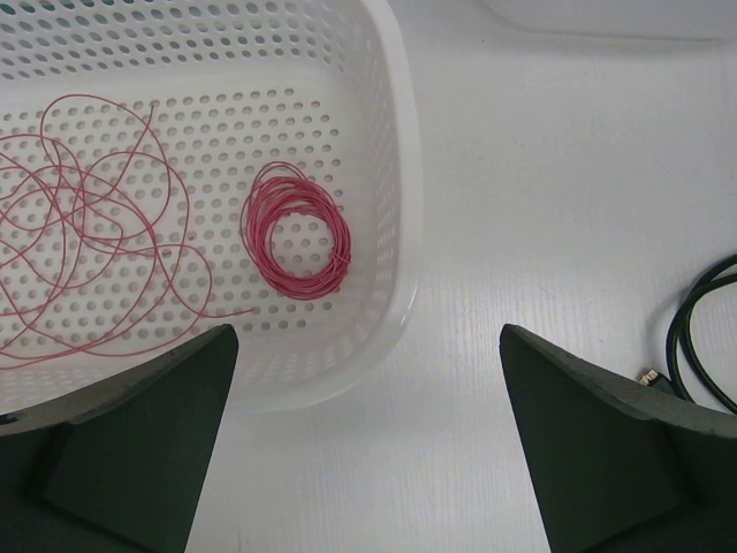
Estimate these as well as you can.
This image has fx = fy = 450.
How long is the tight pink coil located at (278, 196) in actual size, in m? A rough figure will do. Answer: 0.09 meters.
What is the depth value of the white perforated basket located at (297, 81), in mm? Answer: 311 millimeters.
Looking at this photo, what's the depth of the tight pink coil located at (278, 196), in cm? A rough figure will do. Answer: 30 centimeters.
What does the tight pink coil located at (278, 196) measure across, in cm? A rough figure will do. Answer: 6 centimeters.
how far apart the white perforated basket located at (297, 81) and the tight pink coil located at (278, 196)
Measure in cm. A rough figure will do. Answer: 8 centimeters.
